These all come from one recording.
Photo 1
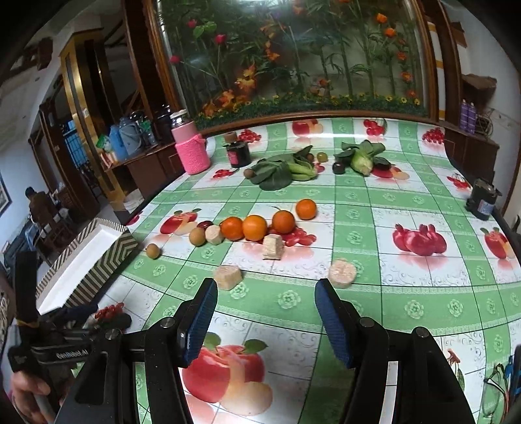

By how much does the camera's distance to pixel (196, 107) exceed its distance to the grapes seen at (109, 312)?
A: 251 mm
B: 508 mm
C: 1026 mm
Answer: C
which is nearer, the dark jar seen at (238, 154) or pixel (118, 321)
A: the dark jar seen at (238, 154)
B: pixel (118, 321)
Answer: B
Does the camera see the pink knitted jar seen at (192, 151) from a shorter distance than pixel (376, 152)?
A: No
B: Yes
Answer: A
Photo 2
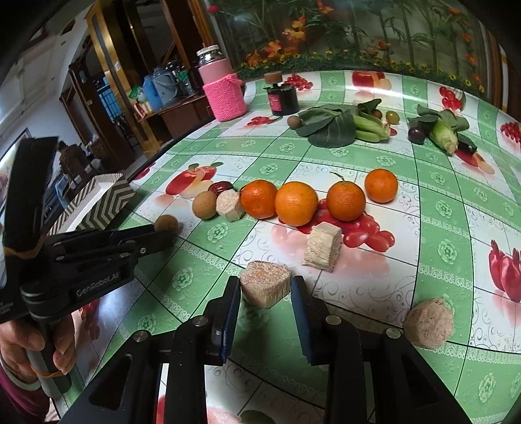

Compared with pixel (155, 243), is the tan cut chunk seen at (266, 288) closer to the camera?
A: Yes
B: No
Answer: A
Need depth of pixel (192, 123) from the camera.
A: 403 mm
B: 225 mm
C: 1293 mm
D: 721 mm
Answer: C
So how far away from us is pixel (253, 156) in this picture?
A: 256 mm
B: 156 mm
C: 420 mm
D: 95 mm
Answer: A
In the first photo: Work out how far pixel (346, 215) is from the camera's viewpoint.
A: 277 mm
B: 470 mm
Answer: A
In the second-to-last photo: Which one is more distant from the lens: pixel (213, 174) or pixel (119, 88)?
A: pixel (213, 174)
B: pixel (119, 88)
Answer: B
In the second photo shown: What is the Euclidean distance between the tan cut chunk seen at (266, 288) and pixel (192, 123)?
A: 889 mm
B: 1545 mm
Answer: B
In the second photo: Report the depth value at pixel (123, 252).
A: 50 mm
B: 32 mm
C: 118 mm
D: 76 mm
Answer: C
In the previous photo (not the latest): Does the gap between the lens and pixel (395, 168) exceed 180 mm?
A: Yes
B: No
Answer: A
